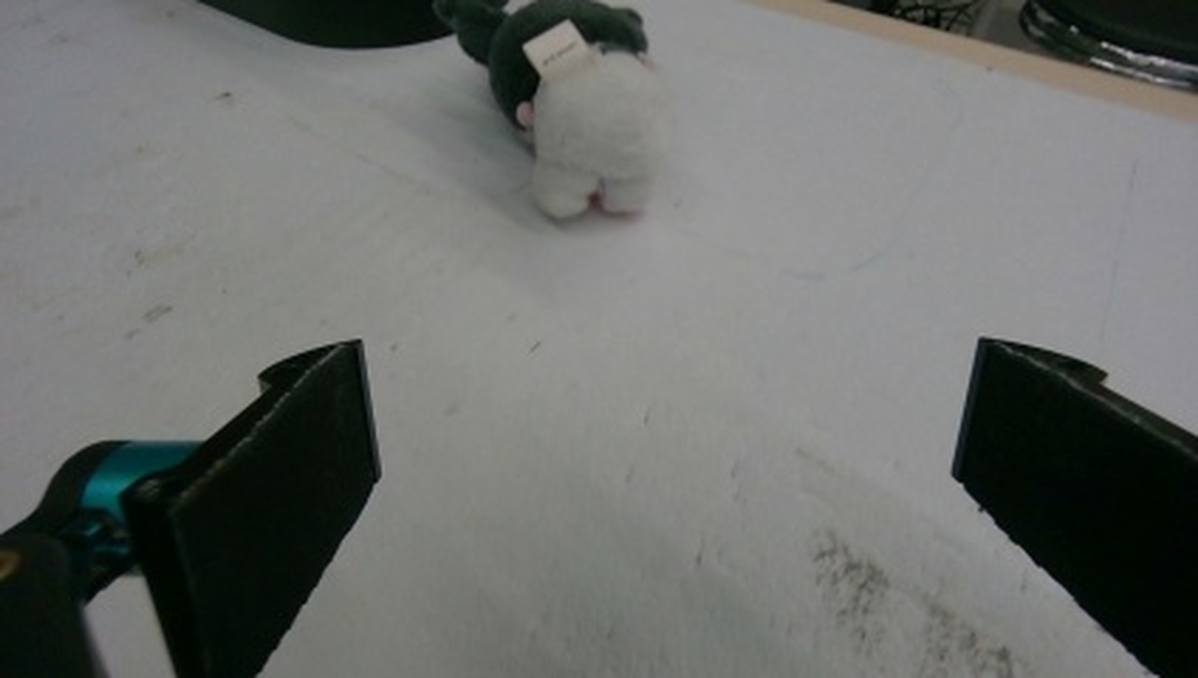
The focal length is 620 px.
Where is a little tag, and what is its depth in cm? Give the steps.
Position in the image: (555, 49)
Opposite edges: (534, 63), (582, 39)
Size in pixels = sqrt((582 - 534)^2 + (63 - 39)^2) = 54 px
Real size ≈ 1.7 cm
Depth = focal length * real size / size in pixels = 620 * 1.7 / 54 = 19.5 cm
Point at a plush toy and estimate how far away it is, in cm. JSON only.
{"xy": [589, 108], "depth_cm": 19.7}
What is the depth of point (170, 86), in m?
0.300
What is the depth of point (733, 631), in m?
0.139
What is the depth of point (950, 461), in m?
0.168
